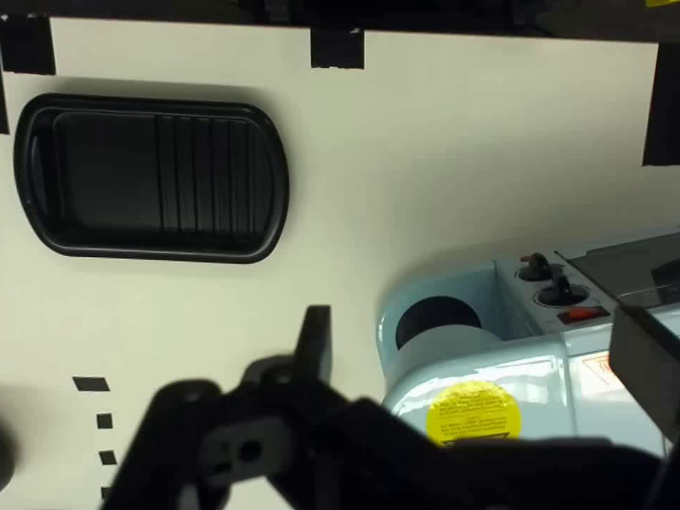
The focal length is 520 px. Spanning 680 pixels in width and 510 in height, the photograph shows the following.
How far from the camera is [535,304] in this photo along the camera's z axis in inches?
15.36

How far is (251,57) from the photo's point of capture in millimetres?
498

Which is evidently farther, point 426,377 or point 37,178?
point 37,178

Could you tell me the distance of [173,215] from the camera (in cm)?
54.0

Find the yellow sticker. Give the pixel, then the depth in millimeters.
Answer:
(472, 411), 351 millimeters

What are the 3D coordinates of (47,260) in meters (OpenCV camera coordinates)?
(-0.312, 0.006, 0.573)

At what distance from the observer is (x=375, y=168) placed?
1.700 ft

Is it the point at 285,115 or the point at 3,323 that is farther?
the point at 3,323

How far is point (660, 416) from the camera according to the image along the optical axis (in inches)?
5.08

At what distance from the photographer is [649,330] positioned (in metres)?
0.13

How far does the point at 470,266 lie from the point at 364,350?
15.3 centimetres

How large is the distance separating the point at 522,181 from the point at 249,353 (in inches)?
13.61

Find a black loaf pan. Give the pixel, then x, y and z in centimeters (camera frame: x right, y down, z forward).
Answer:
(150, 178), at (-18.9, -7.7, 53.2)

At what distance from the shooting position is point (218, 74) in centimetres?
50.5

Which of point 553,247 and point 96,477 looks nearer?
point 553,247

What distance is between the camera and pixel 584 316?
349 millimetres

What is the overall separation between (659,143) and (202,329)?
1.666ft

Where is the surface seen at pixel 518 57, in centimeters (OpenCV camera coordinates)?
(16.7, -18.5, 47.9)

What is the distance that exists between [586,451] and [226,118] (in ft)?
1.53
